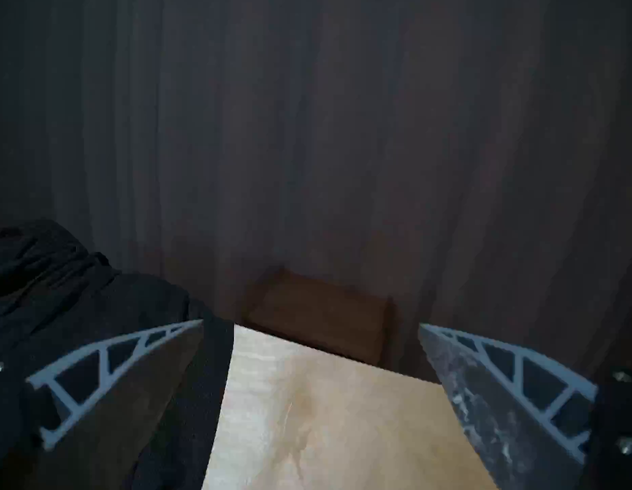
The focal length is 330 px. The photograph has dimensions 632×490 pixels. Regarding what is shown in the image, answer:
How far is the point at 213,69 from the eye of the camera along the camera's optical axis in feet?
2.941

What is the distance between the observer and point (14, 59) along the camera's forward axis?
103.7 centimetres

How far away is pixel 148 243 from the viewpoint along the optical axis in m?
1.173

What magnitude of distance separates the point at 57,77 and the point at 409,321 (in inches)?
58.30

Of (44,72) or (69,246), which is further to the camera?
(44,72)

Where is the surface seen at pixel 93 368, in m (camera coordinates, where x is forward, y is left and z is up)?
(0.072, 0.053, -0.030)

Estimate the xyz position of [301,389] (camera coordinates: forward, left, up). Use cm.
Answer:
(28.2, 1.2, -12.4)

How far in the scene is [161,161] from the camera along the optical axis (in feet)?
3.435

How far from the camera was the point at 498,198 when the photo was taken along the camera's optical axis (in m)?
0.780

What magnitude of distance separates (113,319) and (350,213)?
29.09 inches

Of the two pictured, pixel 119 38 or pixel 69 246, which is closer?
pixel 69 246

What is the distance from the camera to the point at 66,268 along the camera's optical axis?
337 mm

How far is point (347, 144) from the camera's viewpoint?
879 millimetres

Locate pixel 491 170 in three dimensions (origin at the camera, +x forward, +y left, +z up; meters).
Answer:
(0.765, -0.425, 0.177)

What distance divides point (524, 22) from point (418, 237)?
1.878 ft

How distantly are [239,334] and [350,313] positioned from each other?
0.650 m

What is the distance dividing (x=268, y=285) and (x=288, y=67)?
0.664 meters

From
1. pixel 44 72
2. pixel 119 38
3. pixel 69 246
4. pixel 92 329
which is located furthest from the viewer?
pixel 44 72

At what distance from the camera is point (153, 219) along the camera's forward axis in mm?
1133

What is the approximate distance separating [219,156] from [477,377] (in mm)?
1024

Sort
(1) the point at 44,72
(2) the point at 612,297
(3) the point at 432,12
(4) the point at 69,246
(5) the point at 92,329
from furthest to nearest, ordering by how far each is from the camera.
1. (1) the point at 44,72
2. (2) the point at 612,297
3. (3) the point at 432,12
4. (4) the point at 69,246
5. (5) the point at 92,329

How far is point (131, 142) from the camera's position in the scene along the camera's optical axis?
101.8 cm

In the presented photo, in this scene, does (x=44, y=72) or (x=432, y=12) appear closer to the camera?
(x=432, y=12)
